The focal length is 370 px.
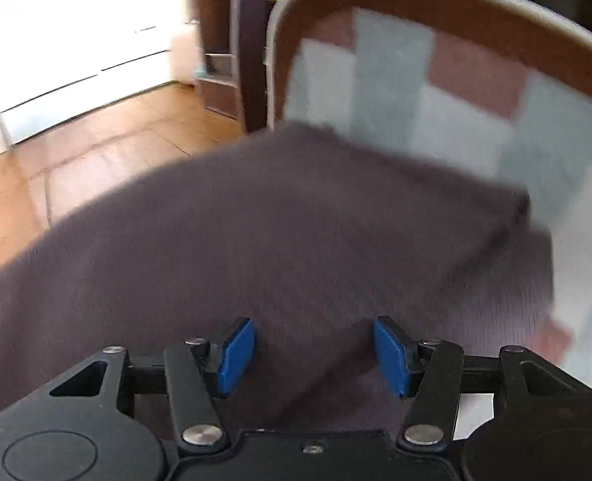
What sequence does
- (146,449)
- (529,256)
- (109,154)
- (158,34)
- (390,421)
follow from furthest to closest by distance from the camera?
(158,34) > (109,154) > (529,256) > (390,421) > (146,449)

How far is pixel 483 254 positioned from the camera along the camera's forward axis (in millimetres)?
170

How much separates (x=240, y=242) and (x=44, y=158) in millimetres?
891

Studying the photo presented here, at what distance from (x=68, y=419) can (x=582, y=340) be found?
1.056ft

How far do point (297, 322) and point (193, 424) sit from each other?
9.7 cm

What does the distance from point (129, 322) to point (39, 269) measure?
81 mm

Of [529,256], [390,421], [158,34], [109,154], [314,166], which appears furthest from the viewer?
[158,34]

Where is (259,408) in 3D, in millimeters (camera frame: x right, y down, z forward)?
(-14, 63, 131)

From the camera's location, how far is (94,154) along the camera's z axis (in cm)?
74.0

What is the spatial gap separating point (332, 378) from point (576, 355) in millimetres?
223

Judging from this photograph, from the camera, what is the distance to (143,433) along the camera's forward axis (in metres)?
0.057

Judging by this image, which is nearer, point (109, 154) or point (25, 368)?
point (25, 368)

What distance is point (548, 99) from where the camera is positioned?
0.170m

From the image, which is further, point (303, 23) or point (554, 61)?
point (303, 23)

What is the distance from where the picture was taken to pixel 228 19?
82.2cm

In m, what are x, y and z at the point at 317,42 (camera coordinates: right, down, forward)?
(0.016, -0.161, 0.275)

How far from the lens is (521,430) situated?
2.05 inches

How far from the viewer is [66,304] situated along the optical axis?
6.81 inches

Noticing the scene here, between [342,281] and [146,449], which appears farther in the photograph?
[342,281]

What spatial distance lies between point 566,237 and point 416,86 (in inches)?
5.75

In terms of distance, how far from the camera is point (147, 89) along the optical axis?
1200 mm

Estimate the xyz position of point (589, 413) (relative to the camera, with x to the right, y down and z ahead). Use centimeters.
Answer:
(5.7, 3.4, 5.1)

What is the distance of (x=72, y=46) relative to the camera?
0.969 meters
